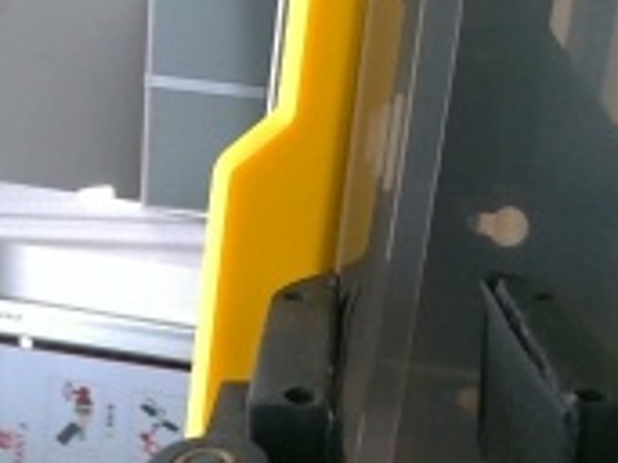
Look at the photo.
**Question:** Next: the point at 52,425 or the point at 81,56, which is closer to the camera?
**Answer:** the point at 52,425

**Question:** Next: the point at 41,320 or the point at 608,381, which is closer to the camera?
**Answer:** the point at 608,381

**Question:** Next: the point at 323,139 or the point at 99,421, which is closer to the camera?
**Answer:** the point at 323,139

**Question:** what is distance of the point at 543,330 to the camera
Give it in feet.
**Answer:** 0.3 ft

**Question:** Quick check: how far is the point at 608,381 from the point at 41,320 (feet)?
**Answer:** 4.2 ft

